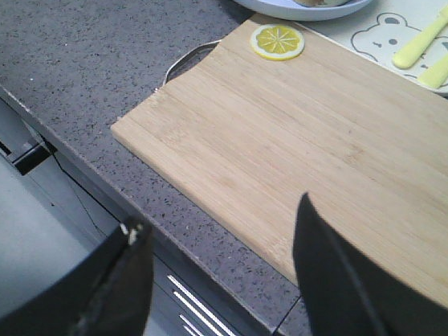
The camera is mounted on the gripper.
**Question:** For the gripper to line up with the yellow fork at pixel column 428, row 34, what vertical move in the end effector's frame is needed, in meters?
**Answer:** 0.017 m up

**Question:** Could you work out how far sideways the hand needs to shift to line up with the yellow fork at pixel column 428, row 34, in meters?
**Answer:** 0.238 m right

**Question:** Could you estimate how far the yellow fork at pixel column 428, row 34 is from the camera, in meters?
**Answer:** approximately 0.451 m

